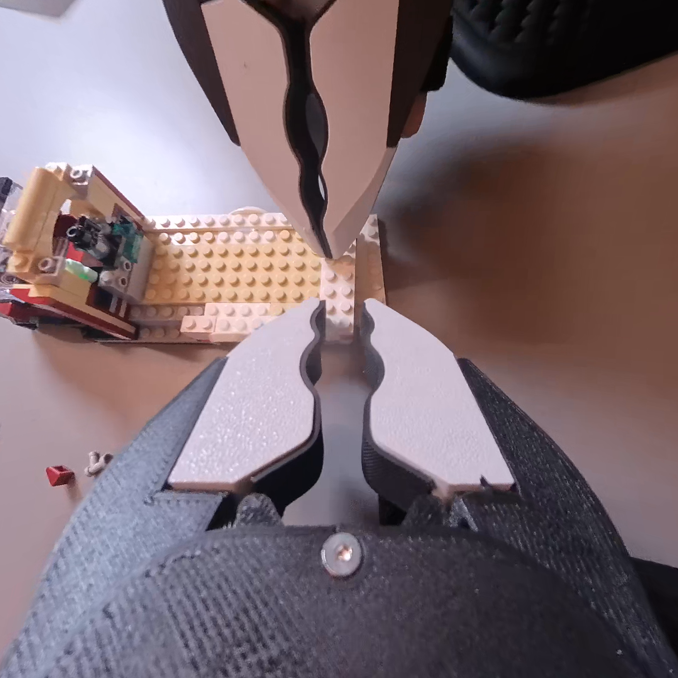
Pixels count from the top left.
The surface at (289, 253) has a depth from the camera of 16.8cm.
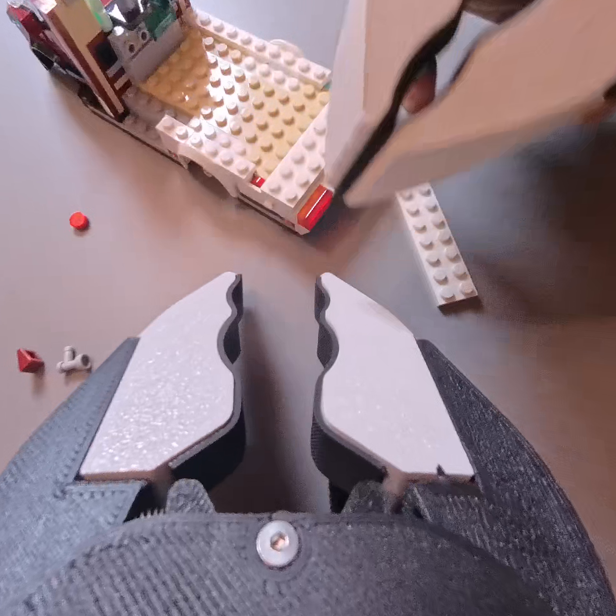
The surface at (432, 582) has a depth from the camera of 4.8cm.
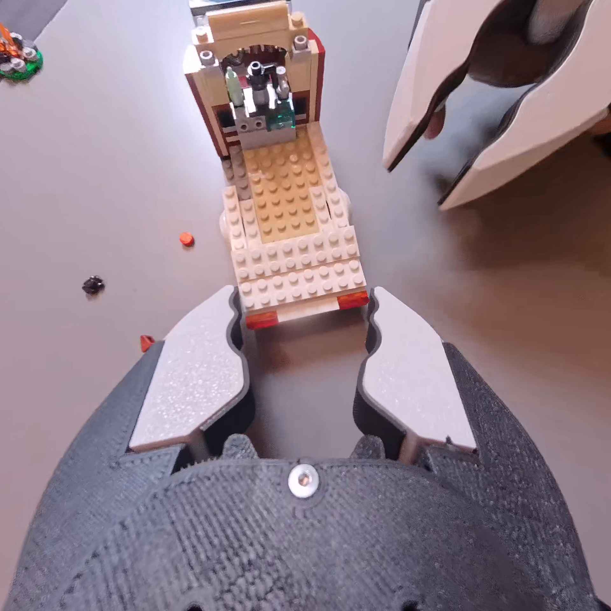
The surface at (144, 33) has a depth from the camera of 19.4cm.
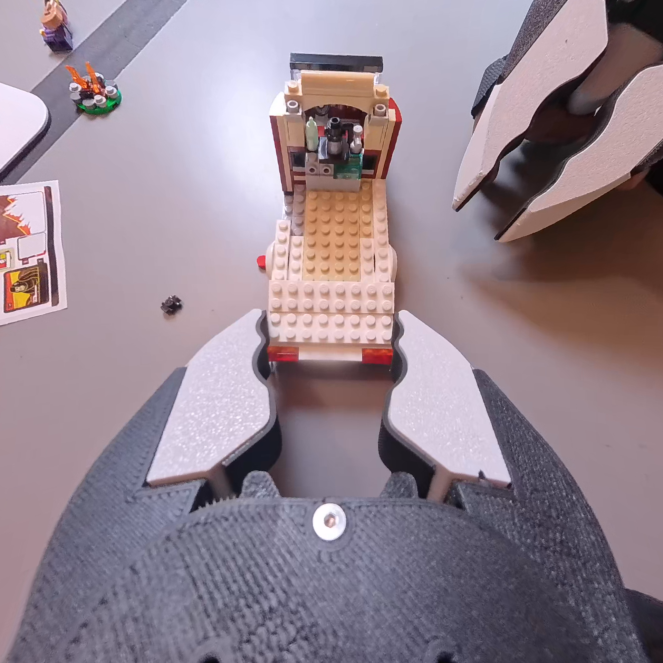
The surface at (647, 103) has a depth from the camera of 11.9cm.
